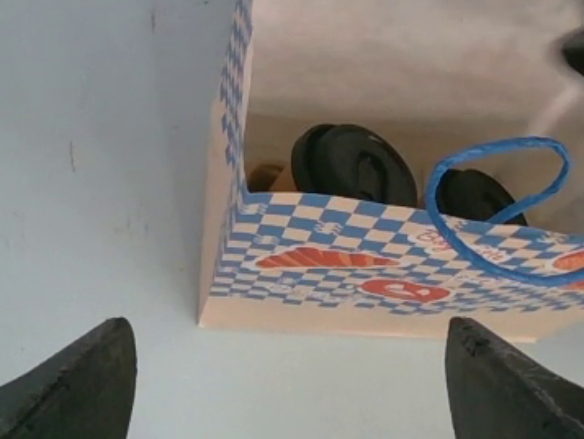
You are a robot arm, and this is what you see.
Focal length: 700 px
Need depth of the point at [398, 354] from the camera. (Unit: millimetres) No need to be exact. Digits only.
556
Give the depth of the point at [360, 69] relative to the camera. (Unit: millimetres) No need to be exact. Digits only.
469
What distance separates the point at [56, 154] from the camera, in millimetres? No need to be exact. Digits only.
551
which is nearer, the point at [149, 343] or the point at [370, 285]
point at [370, 285]
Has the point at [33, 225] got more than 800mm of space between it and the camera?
No
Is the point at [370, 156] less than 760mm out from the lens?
Yes
